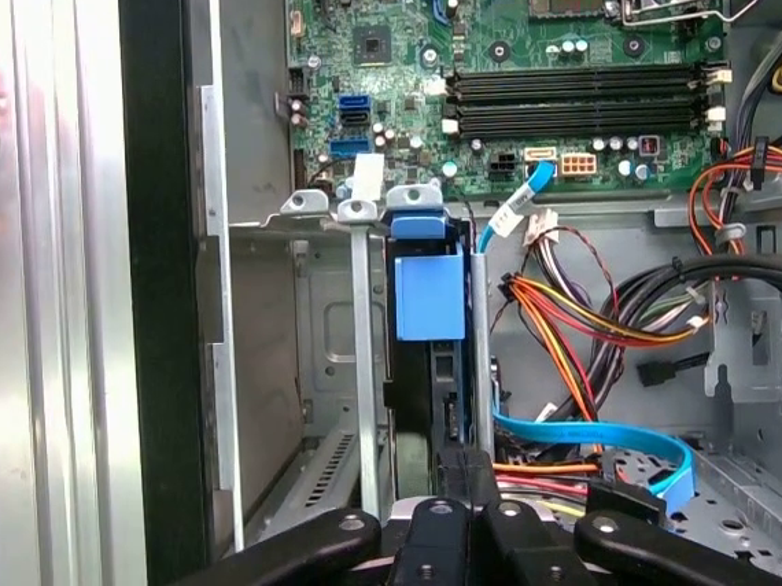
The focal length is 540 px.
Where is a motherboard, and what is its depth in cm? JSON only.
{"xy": [468, 54], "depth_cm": 30.6}
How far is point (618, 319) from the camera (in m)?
0.26
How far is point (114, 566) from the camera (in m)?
0.34
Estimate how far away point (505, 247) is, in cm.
31.7
